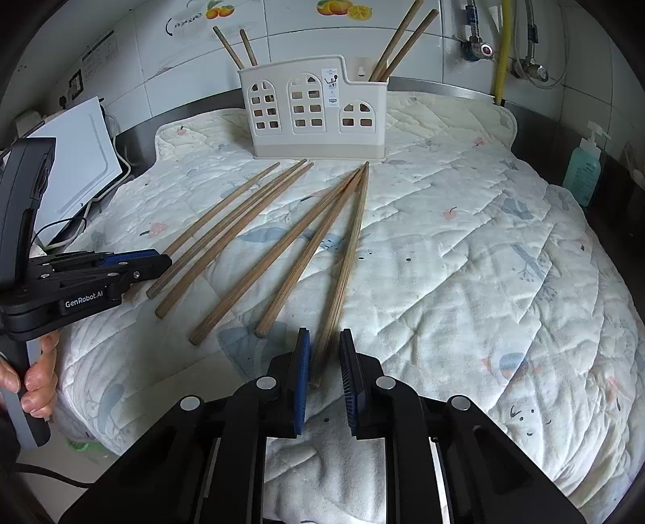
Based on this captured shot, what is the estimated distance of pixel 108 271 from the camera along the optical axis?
0.110m

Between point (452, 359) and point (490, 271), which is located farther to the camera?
point (490, 271)

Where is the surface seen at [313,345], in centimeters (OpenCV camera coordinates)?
(-0.4, 3.7, 12.5)

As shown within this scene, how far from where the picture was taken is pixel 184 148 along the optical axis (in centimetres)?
43.8

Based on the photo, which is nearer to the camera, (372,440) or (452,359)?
(372,440)

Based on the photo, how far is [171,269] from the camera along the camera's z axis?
174mm

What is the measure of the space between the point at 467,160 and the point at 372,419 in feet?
1.245

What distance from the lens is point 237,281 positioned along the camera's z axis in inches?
6.39

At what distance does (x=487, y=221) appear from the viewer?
188 millimetres

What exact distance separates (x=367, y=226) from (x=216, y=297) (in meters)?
0.125

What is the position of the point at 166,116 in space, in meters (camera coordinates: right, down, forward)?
(-0.358, -0.364, 0.403)

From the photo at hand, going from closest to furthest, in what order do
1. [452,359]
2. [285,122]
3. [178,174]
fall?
[452,359]
[285,122]
[178,174]

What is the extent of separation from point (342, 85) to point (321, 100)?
0.107 ft

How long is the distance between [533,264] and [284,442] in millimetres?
213

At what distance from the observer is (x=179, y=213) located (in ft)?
0.784

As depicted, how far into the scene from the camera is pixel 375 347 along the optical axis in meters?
0.122

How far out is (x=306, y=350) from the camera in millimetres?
105

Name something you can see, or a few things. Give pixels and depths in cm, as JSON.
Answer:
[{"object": "quilted mat", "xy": [463, 262], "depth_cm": 15.6}, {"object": "cream plastic holder", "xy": [315, 113], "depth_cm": 26.0}]
